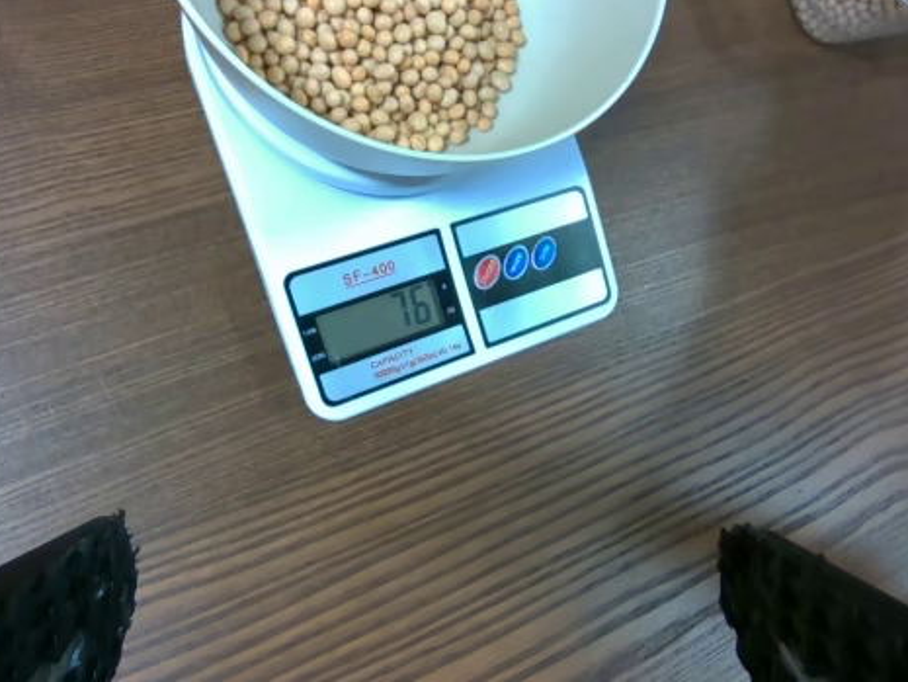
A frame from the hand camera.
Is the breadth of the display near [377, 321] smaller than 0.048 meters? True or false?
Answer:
true
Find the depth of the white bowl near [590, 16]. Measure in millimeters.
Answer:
235
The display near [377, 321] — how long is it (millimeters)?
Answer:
51
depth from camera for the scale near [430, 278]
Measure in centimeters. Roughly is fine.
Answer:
26
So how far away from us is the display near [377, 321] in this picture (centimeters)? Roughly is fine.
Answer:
26
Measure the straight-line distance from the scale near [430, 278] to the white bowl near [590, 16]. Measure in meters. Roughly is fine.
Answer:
0.12
